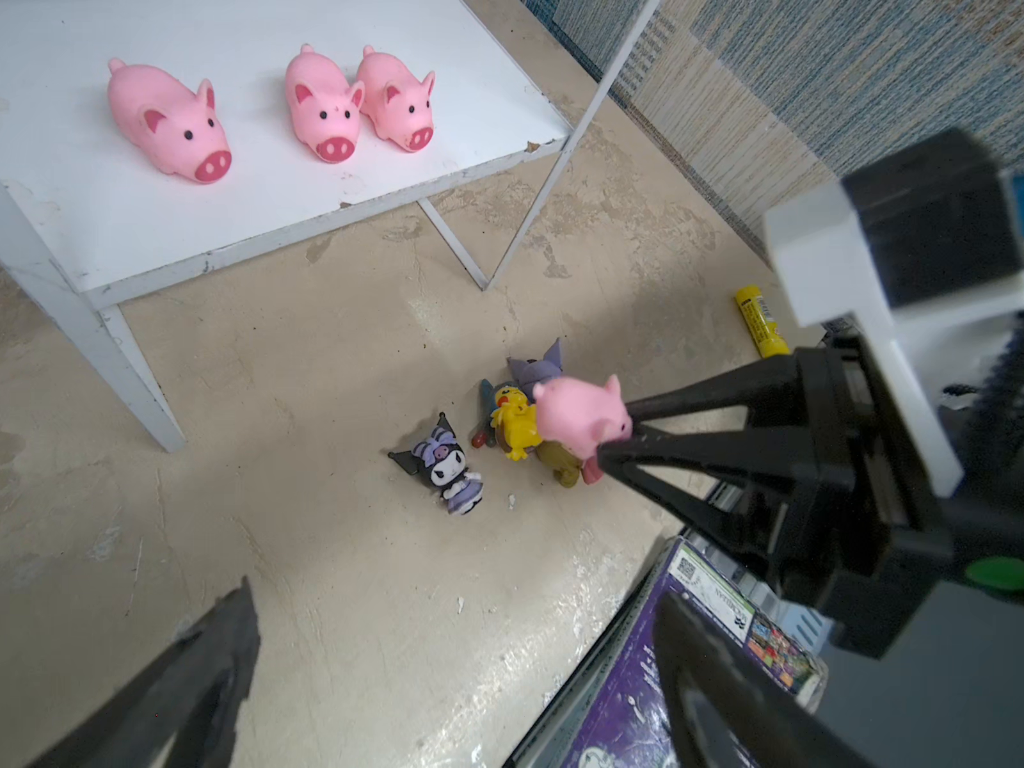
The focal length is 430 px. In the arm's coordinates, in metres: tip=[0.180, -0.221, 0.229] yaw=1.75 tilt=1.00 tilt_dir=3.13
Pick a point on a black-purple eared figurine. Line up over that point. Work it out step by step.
Black-purple eared figurine: pixel (444, 466)
Going straight down, the gripper lands at: (358, 627)
Error right in the picture ≈ 0.046 m
Error up in the picture ≈ 0.092 m
Picture right, in the arm's axes = (cos(yaw), sin(yaw)) = (cos(1.75), sin(1.75)) = (-0.178, 0.984)
Picture up, in the arm's axes = (-sin(yaw), cos(yaw)) = (-0.984, -0.178)
Move = error right * picture right + error up * picture up = 0.046 * (-0.178, 0.984) + 0.092 * (-0.984, -0.178) = (-0.099, 0.029) m
Target = tip + move = (0.180, -0.221) + (-0.099, 0.029) = (0.081, -0.192) m
Distance to move = sqrt((-0.099)^2 + 0.029^2) = 0.103 m
Lined up to begin with (within 0.02 m)? 0.103 >= 0.02, so no
